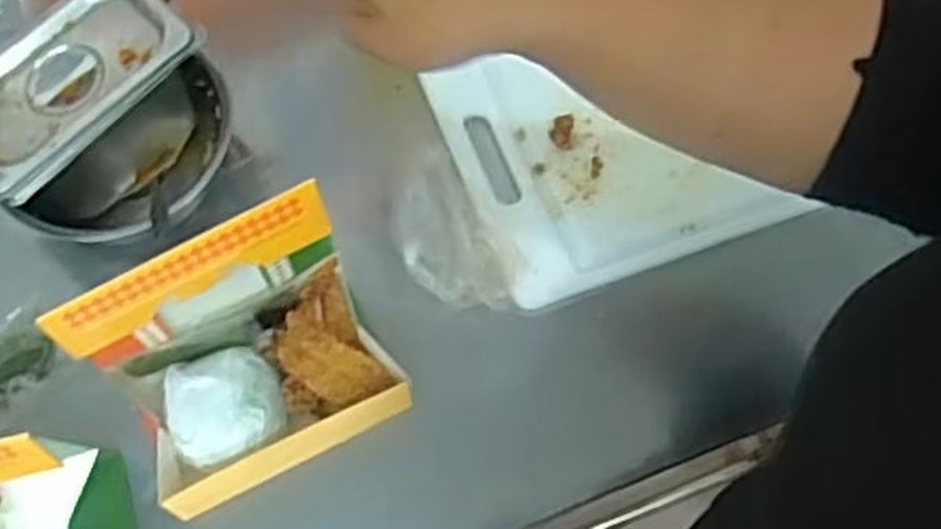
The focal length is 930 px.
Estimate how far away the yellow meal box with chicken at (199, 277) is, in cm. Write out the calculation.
Endpoints: (40, 329), (319, 188)
True size: about 19.7 cm
Size in pixels = sqrt((319 - 40)^2 + (329 - 188)^2) = 313 px
Depth = focal length * true size / size in pixels = 930 * 19.7 / 313 = 58.5 cm
